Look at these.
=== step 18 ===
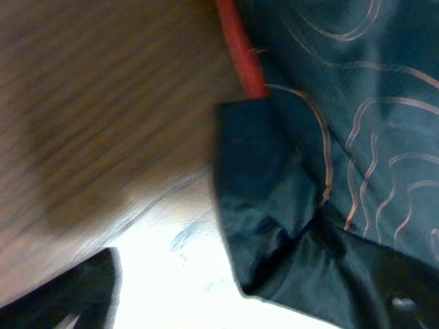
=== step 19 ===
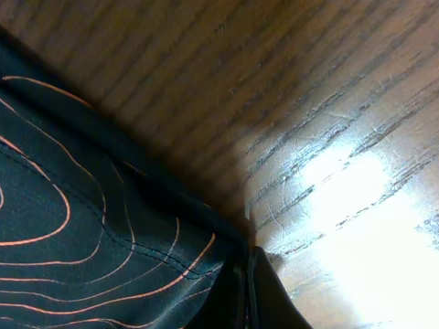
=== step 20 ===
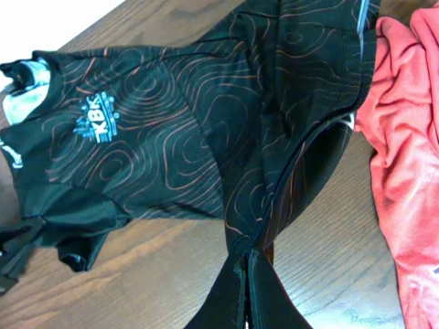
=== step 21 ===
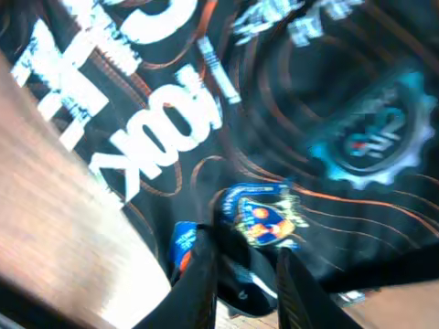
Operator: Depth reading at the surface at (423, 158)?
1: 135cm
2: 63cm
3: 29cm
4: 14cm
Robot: 4
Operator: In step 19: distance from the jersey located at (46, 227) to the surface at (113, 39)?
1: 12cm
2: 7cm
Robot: 2
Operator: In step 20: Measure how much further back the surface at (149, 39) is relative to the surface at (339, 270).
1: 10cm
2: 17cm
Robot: 1
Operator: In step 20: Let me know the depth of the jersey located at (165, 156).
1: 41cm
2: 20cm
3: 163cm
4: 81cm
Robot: 1
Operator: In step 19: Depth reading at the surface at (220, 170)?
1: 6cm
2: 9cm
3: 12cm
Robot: 2
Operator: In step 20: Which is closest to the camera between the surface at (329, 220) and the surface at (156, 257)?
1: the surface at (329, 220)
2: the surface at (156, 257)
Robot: 1
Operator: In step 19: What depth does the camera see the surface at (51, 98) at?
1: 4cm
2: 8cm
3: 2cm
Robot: 2
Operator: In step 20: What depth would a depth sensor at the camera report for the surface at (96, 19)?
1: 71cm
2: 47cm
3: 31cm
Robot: 2
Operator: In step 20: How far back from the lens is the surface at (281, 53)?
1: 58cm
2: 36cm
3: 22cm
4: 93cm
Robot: 2
